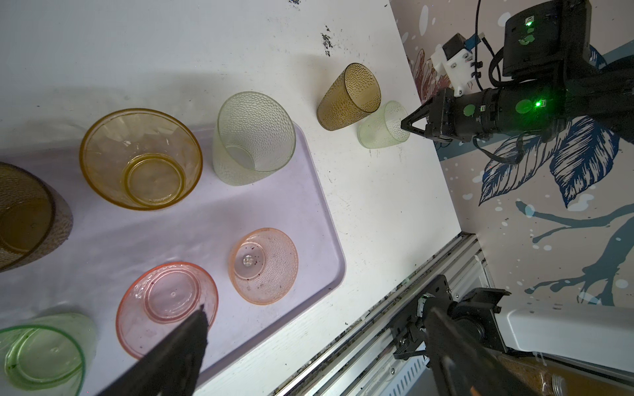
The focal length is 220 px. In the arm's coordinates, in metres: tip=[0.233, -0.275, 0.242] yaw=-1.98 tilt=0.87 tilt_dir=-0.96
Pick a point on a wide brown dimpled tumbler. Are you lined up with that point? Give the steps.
Wide brown dimpled tumbler: at (351, 101)
Spot straight below the gripper: (217, 276)
Gap right in the picture ≈ 0.143 m
Gap up in the picture ≈ 0.226 m
Picture right, in the arm's axes = (cos(yaw), sin(yaw)) = (cos(-1.98), sin(-1.98)) = (-0.398, -0.917)
Picture up, in the arm's axes = (-sin(yaw), cos(yaw)) = (0.917, -0.398)
Move = gap right * picture right + gap up * picture up = 0.143 * (-0.398, -0.917) + 0.226 * (0.917, -0.398) = (0.150, -0.221) m
New position = tip + move = (0.233, -0.275) + (0.150, -0.221) = (0.383, -0.496) m
Length of the move = sqrt(0.150^2 + (-0.221)^2) = 0.267 m
Lined up (within 0.02 m)? 0.267 >= 0.02, so no
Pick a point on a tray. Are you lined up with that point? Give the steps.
Tray: at (122, 241)
Spot straight below the gripper: (217, 276)
Gap right in the picture ≈ -0.100 m
Gap up in the picture ≈ 0.039 m
Picture right, in the arm's axes = (cos(yaw), sin(yaw)) = (cos(-1.98), sin(-1.98)) = (-0.398, -0.917)
Picture up, in the arm's axes = (-sin(yaw), cos(yaw)) = (0.917, -0.398)
Move = gap right * picture right + gap up * picture up = -0.100 * (-0.398, -0.917) + 0.039 * (0.917, -0.398) = (0.076, 0.076) m
New position = tip + move = (0.233, -0.275) + (0.076, 0.076) = (0.309, -0.199) m
Length of the move = sqrt(0.076^2 + 0.076^2) = 0.107 m
Lined up (within 0.02 m)? 0.107 >= 0.02, so no
